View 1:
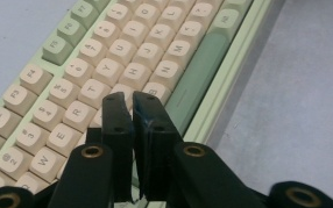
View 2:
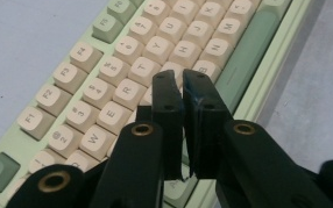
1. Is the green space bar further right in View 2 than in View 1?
yes
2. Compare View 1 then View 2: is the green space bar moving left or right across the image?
right
